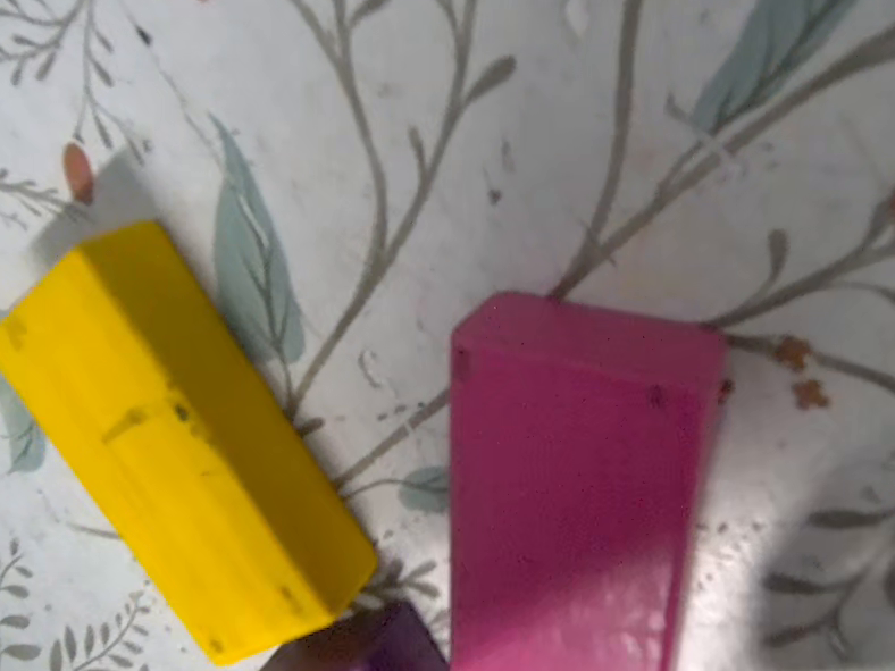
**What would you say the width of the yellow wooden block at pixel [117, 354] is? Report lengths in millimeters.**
31 mm.

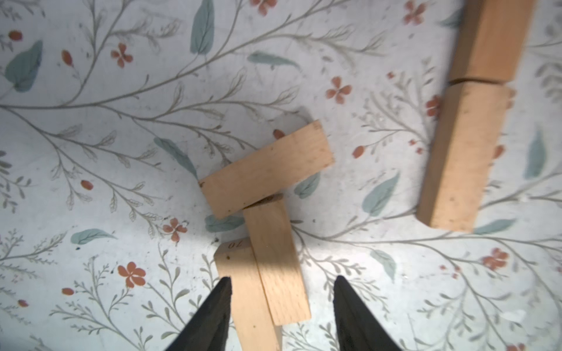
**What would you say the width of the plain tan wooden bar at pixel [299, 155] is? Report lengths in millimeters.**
24 mm.

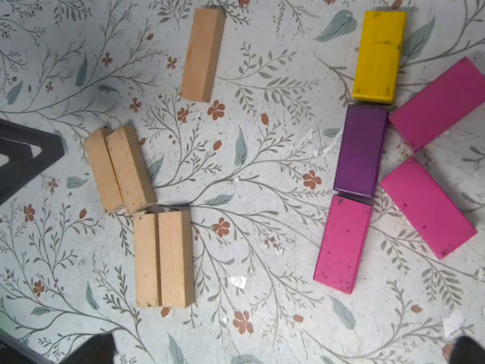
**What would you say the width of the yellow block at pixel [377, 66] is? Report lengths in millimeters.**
28 mm.

